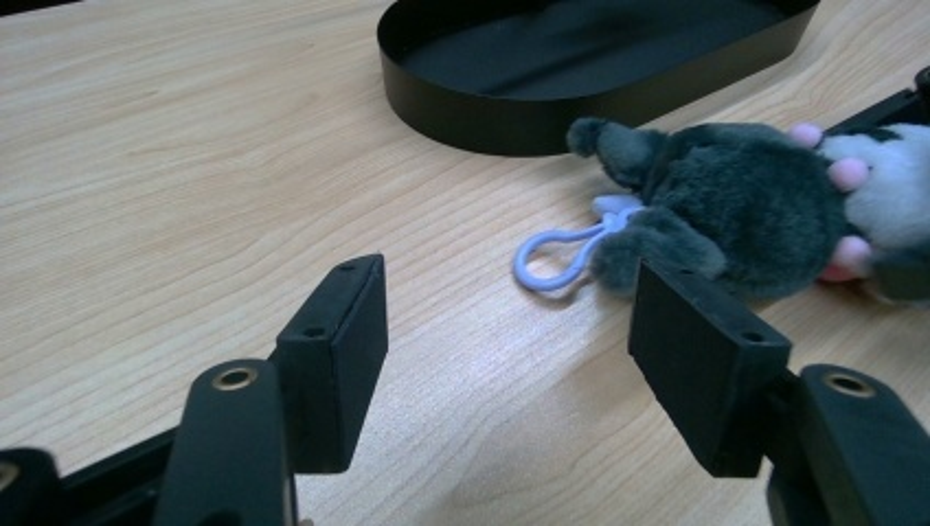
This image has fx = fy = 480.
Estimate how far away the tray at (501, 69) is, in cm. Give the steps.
Physical span ~ 20.1 cm
Opposite edges: (384, 77), (742, 77)
Span in pixels = 742 - 384 = 358 px
Depth = focal length * physical span / span in pixels = 480 * 20.1 / 358 = 26.9 cm
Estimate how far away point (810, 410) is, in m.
0.06
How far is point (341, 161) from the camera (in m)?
0.23
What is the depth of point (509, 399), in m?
0.15
